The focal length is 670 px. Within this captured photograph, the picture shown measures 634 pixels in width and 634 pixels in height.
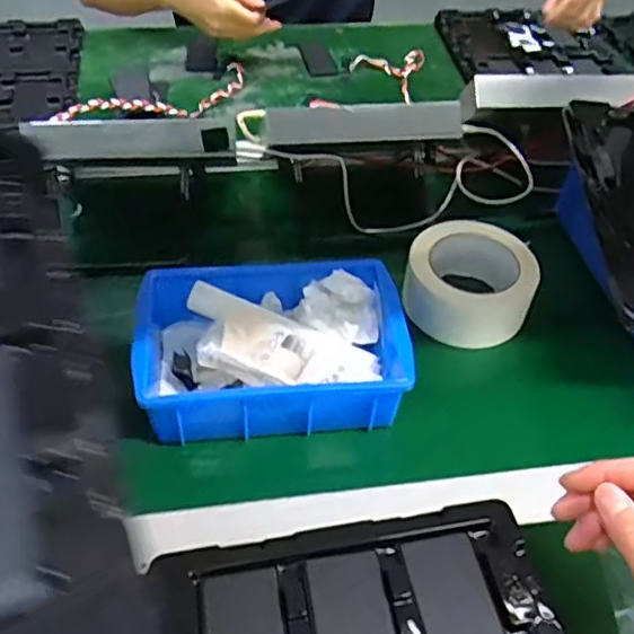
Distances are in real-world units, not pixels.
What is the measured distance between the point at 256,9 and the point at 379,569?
68.7 cm

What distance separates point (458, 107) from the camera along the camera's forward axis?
643 millimetres

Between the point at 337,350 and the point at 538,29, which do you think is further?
the point at 538,29

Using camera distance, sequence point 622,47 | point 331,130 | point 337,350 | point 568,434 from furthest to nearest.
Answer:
point 622,47 → point 331,130 → point 568,434 → point 337,350

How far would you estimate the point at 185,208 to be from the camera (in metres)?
0.681

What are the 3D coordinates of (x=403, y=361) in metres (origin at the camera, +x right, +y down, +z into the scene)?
(0.064, 0.033, 0.498)

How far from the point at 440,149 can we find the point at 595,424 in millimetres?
333

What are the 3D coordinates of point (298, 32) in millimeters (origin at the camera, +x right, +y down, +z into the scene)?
(-26, -398, 939)

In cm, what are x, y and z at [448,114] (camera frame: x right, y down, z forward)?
(12.6, -19.4, 64.3)

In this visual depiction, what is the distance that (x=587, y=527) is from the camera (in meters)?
0.374

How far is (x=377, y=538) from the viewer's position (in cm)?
39.9

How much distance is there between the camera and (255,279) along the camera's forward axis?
56.3cm

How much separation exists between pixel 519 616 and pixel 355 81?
679 mm

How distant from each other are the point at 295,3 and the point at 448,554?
0.875 meters

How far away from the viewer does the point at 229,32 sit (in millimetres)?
823

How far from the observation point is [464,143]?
0.757m

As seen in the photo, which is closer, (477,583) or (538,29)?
(477,583)

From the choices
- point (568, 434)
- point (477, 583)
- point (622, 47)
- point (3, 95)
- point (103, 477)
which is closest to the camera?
point (103, 477)

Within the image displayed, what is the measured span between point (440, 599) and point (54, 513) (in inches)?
9.49

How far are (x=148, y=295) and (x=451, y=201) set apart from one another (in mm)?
327

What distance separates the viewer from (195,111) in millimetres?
800

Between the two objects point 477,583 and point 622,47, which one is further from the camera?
point 622,47

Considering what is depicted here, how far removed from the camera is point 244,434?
500 millimetres
